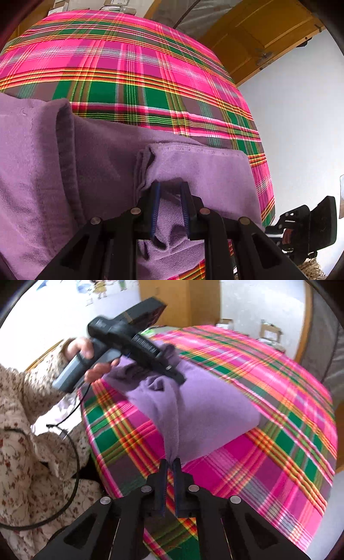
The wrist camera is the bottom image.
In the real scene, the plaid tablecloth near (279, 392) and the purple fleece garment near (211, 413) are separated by 20.3 cm, point to point.
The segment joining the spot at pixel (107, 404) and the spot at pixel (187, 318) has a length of 120.4 cm.
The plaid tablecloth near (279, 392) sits 21.2 cm from the camera.
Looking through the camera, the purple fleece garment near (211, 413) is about 16.5 cm away.
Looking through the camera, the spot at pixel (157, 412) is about 18.6 cm away.
